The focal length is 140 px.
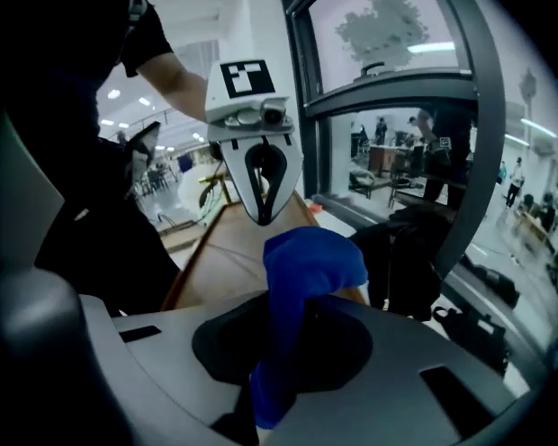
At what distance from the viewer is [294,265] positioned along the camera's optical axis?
0.10 meters

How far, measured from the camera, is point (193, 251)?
11.16 inches

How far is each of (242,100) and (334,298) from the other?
0.20 m

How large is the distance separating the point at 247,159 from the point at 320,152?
0.97 m

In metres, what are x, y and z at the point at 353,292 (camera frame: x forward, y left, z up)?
(0.151, -0.096, -0.091)

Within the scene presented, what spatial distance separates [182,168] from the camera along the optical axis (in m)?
2.63

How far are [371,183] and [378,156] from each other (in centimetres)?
243.1

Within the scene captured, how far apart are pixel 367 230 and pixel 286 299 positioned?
0.56 meters

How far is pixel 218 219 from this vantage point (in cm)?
43.5

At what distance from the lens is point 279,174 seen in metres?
0.15

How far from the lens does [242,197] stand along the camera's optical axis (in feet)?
0.46

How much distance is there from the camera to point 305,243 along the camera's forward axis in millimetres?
108

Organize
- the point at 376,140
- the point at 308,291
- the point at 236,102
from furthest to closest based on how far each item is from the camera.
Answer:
1. the point at 376,140
2. the point at 236,102
3. the point at 308,291

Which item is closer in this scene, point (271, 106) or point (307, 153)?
point (271, 106)

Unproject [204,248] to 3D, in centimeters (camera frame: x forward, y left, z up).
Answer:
(30.6, 18.1, -6.2)

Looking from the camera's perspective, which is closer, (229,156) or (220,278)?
(229,156)

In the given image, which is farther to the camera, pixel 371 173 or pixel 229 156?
pixel 371 173

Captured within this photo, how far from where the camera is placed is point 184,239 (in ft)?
4.81

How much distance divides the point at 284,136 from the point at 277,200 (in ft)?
0.28

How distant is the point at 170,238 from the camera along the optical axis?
5.029ft

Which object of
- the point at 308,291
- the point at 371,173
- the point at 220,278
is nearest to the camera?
the point at 308,291

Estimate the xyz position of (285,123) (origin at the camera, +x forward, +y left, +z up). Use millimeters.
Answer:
(142, -7, 119)

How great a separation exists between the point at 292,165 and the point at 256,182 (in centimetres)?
4.7
